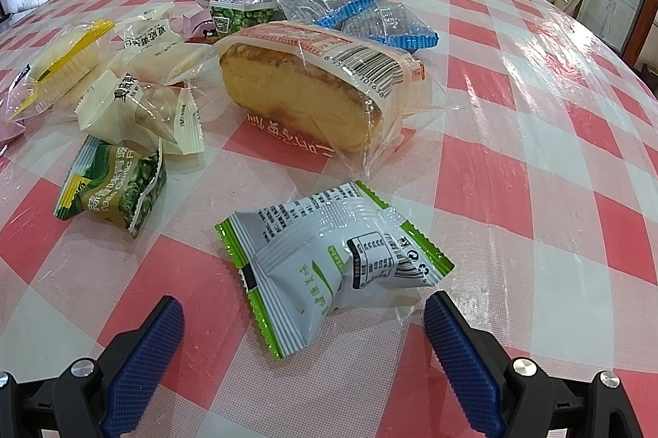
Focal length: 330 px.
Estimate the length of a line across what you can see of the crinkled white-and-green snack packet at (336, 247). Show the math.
Actual size ≈ 6.3 cm
Edges: (245, 291), (403, 216)
Apparent size = √((403 − 245)² + (291 − 216)²) = 175 px
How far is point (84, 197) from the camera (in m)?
0.128
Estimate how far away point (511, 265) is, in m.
0.128
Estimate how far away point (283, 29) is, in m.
0.152
